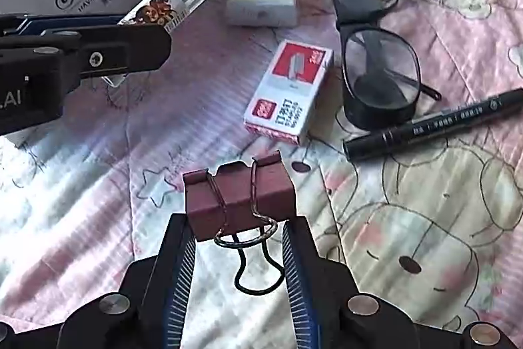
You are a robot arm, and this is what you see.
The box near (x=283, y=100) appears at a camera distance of 10.0 inches.
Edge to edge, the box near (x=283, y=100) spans 1.5 inches.
